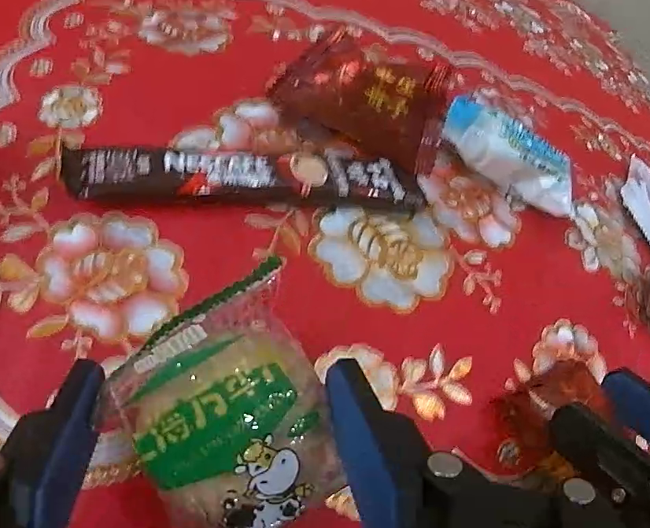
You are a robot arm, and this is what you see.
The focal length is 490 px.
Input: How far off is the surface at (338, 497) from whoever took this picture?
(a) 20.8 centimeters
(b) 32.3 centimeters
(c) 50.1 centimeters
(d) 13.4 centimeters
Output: (d)
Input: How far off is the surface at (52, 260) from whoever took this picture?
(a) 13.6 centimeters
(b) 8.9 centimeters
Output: (a)
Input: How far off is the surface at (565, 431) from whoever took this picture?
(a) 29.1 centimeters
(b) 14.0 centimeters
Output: (b)
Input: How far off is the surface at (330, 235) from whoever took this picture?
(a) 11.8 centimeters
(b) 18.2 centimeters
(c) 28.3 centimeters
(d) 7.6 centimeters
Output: (b)
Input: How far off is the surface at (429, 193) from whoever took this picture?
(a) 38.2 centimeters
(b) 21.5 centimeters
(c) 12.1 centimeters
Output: (b)
